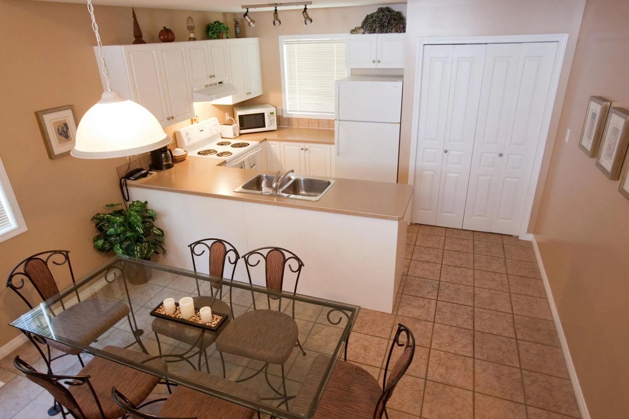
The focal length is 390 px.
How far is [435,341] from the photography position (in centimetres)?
304

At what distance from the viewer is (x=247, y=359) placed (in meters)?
2.03

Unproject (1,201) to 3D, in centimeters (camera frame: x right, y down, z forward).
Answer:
(-223, -5, 281)

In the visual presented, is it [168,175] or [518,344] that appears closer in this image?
[518,344]

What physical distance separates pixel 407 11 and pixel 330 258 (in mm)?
2640

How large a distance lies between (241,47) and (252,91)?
597 millimetres

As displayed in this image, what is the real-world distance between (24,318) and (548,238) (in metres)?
4.17

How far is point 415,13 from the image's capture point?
13.0ft

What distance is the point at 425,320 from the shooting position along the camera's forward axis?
10.7ft

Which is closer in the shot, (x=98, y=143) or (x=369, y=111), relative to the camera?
(x=98, y=143)

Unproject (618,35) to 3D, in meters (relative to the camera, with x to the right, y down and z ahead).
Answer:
(2.00, -1.15, 2.59)

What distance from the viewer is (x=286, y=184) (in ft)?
12.2

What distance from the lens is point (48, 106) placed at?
3.03 m

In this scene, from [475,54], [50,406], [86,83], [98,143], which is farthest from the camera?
[475,54]

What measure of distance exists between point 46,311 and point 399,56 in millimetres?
4111

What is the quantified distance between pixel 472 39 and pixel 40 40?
12.3 feet

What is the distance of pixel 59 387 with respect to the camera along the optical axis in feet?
5.78

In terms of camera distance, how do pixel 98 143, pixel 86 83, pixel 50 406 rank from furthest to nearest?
pixel 86 83 → pixel 50 406 → pixel 98 143

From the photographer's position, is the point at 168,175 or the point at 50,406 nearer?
the point at 50,406

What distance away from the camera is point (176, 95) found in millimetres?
3959

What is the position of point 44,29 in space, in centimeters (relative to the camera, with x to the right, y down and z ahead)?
(-202, -135, 295)

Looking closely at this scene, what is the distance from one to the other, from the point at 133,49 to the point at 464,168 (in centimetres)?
349

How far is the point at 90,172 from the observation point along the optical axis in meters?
3.45
